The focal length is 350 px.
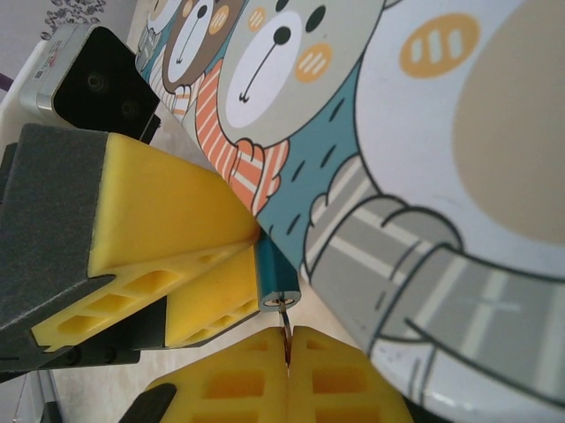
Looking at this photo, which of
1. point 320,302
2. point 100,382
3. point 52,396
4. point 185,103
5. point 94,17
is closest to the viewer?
point 185,103

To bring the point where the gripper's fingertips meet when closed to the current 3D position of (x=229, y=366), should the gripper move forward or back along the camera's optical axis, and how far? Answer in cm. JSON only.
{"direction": "back", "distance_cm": 2.2}

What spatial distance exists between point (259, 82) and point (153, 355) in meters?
0.225

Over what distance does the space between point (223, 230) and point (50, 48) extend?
0.113m

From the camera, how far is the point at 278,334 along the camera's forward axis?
3.32 inches

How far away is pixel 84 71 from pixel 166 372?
176 millimetres

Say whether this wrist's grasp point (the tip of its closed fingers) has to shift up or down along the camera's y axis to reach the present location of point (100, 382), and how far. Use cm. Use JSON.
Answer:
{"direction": "down", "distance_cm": 11.2}

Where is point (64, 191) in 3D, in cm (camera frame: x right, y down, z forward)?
(-4.9, -0.5, 7.7)

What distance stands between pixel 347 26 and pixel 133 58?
0.127 metres

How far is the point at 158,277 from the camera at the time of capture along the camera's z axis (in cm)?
8.5

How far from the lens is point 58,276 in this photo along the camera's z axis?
2.75 inches

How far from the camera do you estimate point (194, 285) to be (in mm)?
132

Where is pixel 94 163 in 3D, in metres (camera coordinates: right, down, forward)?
(-0.042, -0.012, 0.078)

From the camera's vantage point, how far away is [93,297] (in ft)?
0.244

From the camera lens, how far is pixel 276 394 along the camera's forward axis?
61mm

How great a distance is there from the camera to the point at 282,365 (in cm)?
7.1

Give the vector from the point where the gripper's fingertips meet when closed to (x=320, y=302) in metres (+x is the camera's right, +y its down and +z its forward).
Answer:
(0.014, -0.001, 0.044)

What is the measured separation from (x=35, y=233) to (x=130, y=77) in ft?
0.322

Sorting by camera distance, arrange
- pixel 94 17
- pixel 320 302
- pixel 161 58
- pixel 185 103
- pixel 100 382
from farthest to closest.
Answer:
pixel 94 17 > pixel 100 382 > pixel 320 302 > pixel 161 58 > pixel 185 103

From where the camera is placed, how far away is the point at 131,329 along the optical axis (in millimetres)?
138

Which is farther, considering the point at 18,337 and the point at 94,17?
the point at 94,17

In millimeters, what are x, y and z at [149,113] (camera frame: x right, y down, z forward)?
(-63, -48, 163)

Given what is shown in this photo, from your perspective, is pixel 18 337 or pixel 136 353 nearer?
pixel 18 337

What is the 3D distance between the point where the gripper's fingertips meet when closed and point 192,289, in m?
0.052

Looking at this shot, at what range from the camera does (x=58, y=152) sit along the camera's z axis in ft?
0.269

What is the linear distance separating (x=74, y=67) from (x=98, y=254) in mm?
95

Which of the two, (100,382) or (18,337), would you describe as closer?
(18,337)
